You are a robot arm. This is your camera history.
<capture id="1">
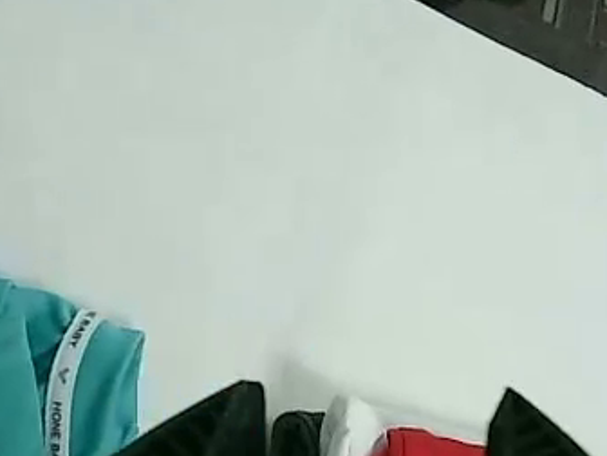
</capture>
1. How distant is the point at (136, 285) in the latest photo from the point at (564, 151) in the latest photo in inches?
9.3
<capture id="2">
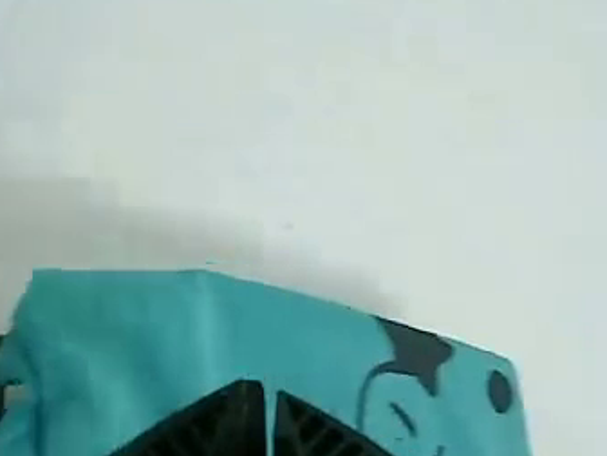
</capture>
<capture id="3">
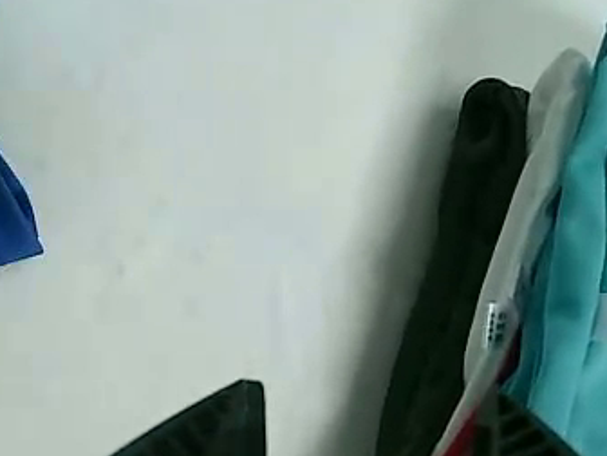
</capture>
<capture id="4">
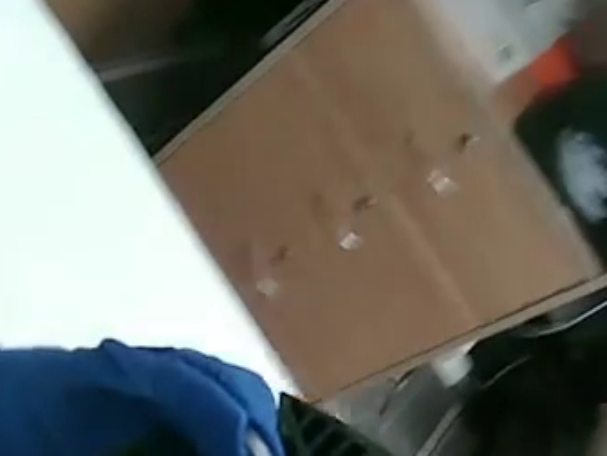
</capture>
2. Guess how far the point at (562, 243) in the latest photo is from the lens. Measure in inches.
41.1
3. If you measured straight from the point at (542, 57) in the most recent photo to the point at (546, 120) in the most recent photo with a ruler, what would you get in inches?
4.1
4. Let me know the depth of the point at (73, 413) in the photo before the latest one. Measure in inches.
9.8
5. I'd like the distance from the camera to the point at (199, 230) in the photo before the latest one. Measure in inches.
10.5
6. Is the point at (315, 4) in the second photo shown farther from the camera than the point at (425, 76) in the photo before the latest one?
No
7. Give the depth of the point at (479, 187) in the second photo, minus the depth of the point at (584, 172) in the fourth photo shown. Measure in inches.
-34.1
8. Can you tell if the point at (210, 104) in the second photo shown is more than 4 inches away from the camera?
Yes
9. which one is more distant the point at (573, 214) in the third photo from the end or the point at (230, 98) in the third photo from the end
point at (573, 214) in the third photo from the end
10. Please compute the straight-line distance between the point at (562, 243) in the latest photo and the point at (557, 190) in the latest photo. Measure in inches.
3.1
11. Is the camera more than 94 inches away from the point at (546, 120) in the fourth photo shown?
No
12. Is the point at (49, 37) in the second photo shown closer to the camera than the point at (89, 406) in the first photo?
Yes
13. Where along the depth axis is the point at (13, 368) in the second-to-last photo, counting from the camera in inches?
9.7
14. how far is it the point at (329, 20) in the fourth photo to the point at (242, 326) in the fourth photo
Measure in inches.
31.0
